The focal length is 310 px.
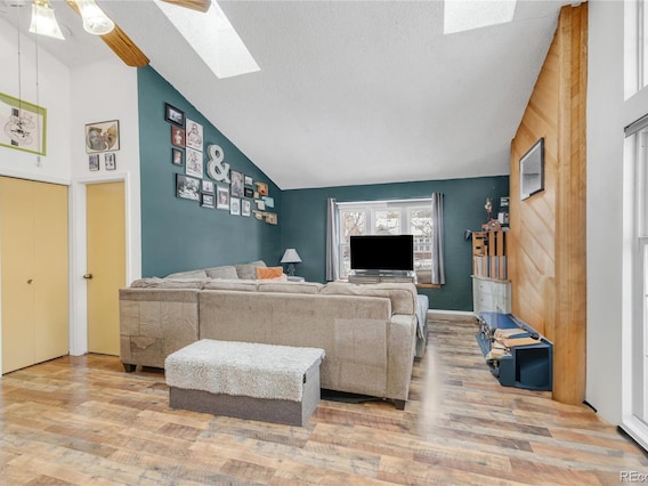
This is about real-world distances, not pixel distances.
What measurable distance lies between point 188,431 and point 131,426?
42 cm

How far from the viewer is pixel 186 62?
3397 mm

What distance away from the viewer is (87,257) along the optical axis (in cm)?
363

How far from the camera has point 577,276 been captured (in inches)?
89.5

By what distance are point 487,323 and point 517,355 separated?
85 centimetres

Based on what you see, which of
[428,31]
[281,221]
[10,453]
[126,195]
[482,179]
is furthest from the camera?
[281,221]

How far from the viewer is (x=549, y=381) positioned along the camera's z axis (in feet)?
8.23

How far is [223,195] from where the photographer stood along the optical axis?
4614 mm

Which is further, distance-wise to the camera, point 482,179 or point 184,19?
point 482,179

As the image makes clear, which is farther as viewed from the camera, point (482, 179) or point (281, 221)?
point (281, 221)

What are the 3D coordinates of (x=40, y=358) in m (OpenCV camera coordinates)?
(-2.98, 1.22, 3.29)

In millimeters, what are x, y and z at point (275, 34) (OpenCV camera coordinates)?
(-458, -1975, 2931)

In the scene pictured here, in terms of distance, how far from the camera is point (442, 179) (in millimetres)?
5387

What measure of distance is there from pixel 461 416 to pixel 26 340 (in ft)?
13.5

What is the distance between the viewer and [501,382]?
2.58 m

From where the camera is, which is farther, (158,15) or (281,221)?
(281,221)

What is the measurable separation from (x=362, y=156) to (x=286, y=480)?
4246 mm

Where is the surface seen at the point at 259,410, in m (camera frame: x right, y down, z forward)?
(-0.44, 1.14, 2.10)

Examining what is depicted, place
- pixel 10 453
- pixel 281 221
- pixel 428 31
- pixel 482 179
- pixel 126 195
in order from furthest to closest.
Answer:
pixel 281 221 > pixel 482 179 > pixel 126 195 > pixel 428 31 > pixel 10 453

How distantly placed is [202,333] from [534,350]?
286cm

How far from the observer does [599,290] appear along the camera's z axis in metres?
2.10

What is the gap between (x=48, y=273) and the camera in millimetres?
3375

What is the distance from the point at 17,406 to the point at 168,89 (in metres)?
3.40
